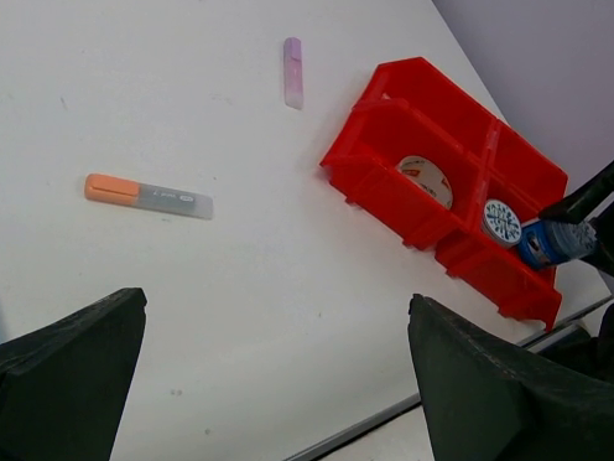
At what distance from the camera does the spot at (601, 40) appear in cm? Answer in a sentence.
The spot at (601, 40) sits about 78.6 cm away.
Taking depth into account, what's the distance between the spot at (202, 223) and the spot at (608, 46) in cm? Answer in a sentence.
I'd say 71.0 cm.
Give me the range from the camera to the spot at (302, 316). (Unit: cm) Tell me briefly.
About 47.8 cm.
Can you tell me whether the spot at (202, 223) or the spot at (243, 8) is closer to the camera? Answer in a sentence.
I'd say the spot at (202, 223).
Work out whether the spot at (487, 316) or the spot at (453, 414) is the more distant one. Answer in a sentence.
The spot at (487, 316) is more distant.
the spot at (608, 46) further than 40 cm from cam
Yes.
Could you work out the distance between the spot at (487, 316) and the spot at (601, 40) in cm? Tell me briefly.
About 50.6 cm apart.
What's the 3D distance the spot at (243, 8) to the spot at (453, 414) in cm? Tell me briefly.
About 66.9 cm.
